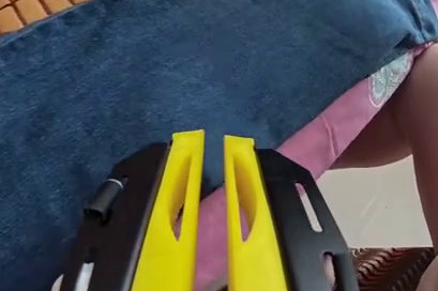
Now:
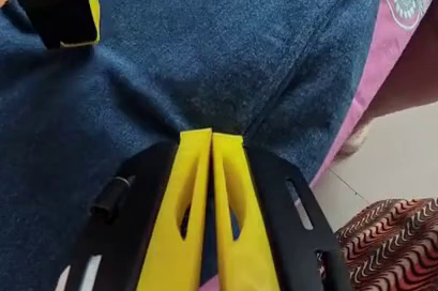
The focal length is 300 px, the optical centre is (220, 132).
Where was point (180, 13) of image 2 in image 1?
[232, 47]
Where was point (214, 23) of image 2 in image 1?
[257, 64]
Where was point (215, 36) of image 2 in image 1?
[257, 75]
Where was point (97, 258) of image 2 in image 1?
on the gripper
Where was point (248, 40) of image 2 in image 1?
[280, 85]
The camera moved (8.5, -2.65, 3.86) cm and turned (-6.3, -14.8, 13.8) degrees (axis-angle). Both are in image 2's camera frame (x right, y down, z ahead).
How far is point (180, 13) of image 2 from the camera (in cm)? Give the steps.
Same point in image 1: (232, 47)
Lens distortion: too large to triangulate
Depth ~ 21.1 cm
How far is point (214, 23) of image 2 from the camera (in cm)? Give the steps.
Same point in image 1: (257, 64)
Lens distortion: too large to triangulate
Depth ~ 20.7 cm
